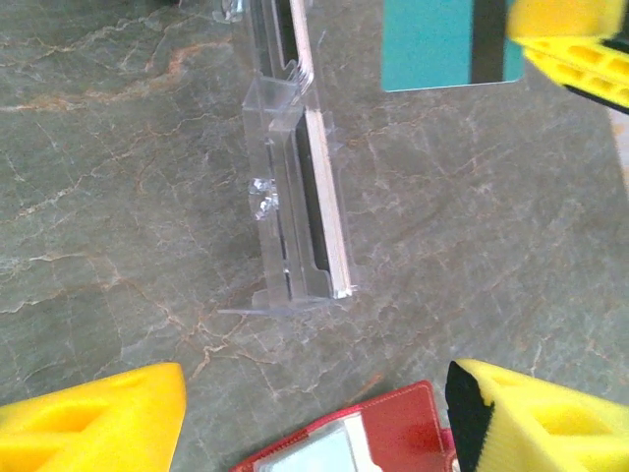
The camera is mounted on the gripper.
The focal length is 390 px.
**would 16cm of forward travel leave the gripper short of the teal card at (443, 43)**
no

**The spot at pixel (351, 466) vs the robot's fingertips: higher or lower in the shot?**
lower

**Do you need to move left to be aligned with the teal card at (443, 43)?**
no

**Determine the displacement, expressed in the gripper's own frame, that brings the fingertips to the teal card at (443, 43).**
right: 5.1cm / up: 7.5cm / forward: 10.3cm

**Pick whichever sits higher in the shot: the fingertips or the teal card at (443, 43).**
the teal card at (443, 43)

